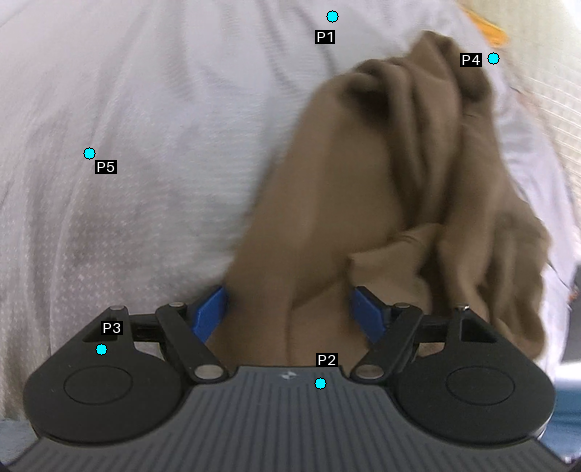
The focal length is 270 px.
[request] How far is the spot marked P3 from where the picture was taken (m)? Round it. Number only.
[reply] 0.06
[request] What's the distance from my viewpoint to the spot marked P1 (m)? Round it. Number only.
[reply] 0.28
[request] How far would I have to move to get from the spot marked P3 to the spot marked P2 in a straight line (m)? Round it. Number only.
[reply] 0.06
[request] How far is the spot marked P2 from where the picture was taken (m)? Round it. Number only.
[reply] 0.06
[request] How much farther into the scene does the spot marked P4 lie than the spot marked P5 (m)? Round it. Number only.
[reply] 0.30
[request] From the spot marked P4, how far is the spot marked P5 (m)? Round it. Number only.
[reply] 0.76
